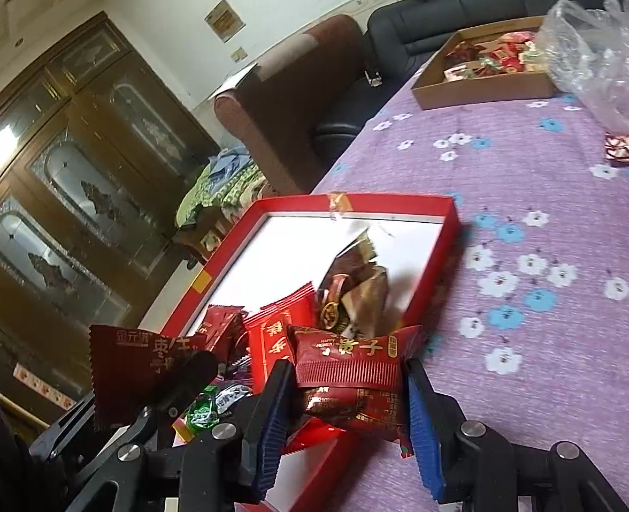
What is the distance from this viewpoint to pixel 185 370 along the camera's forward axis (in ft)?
0.501

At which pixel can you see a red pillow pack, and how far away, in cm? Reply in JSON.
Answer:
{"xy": [354, 370], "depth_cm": 10.2}

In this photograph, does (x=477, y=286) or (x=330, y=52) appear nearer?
(x=477, y=286)

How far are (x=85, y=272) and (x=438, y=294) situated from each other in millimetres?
3049

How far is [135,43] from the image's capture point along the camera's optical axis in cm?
246.0

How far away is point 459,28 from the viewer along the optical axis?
3.528ft

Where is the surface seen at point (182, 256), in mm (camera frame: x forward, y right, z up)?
(3035, -1288, 14)

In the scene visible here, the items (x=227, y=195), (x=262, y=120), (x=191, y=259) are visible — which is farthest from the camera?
(x=191, y=259)

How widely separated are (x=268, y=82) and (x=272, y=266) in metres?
1.169

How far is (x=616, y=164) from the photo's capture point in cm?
18.4

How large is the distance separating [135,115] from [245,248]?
3.088 m

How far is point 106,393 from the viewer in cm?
12.2

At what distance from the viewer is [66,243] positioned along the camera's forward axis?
227.0cm

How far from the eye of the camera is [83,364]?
2.339 metres

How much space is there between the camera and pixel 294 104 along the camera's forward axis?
1.350 meters

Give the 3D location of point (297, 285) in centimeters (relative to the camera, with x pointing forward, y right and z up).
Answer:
(30.6, -1.6, -2.7)

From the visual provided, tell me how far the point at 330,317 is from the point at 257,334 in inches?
2.20

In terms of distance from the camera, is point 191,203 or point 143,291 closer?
point 191,203
